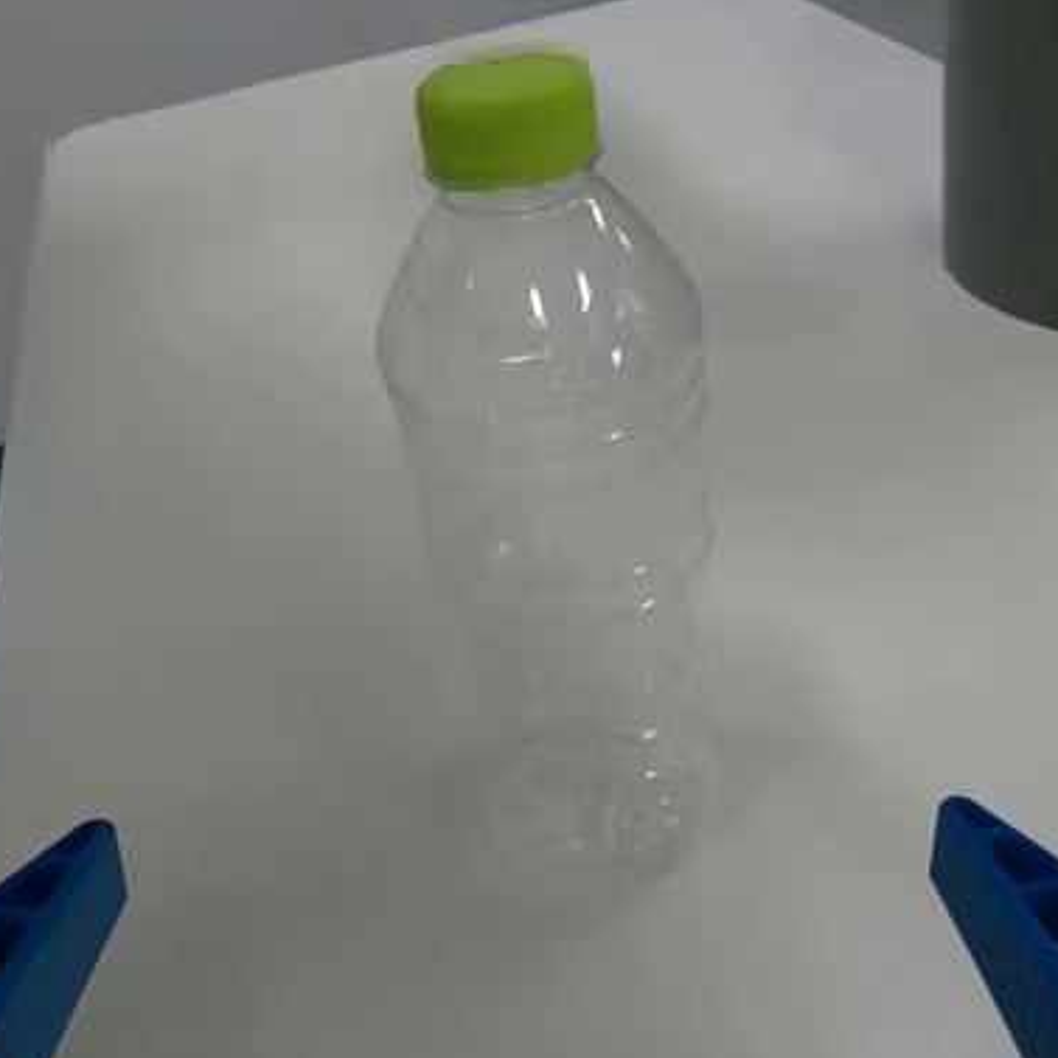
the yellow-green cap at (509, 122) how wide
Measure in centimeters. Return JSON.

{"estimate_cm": 2.9}

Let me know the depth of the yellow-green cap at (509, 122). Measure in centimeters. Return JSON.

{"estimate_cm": 18.0}

